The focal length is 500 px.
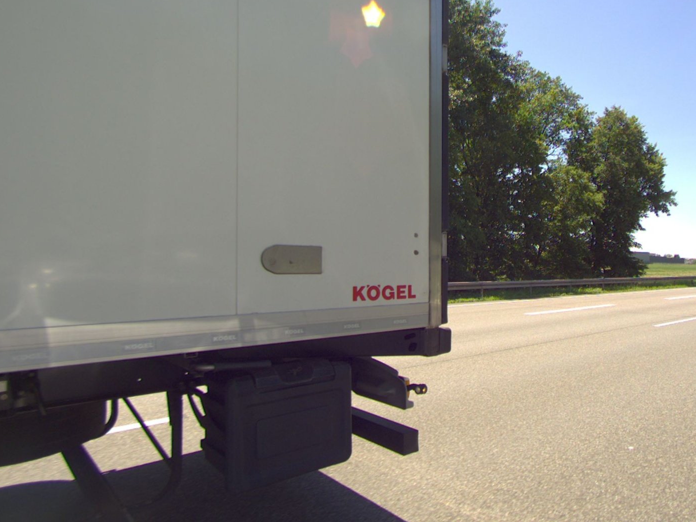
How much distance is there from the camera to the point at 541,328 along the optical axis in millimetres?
11037

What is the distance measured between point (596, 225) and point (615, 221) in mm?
7723

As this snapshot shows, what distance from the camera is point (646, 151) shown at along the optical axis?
45610mm

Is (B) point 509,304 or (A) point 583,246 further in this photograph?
(A) point 583,246

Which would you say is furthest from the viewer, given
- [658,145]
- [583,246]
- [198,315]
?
[658,145]

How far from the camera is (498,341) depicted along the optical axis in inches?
364

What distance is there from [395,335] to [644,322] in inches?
264

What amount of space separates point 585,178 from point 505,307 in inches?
968

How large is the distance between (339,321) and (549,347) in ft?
18.5

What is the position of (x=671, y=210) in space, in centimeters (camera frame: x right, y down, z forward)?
(2924, -440, 4254)

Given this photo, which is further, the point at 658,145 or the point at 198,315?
the point at 658,145

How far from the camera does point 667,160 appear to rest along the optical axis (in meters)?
43.0

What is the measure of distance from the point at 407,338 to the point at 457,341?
0.99m

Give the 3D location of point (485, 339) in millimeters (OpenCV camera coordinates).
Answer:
(2751, 1496, 9632)

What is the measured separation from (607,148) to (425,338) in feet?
134

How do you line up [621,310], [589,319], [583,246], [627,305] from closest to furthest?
[589,319] < [621,310] < [627,305] < [583,246]

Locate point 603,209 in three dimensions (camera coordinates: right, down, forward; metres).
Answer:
(23.30, -4.46, 43.34)

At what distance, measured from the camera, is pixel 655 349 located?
818 cm

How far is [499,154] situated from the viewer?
3.08 meters

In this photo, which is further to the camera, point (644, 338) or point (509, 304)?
point (509, 304)

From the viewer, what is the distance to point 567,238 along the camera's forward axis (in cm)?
3846

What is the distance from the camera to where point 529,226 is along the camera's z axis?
32864 mm

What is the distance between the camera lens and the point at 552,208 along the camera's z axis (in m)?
33.0
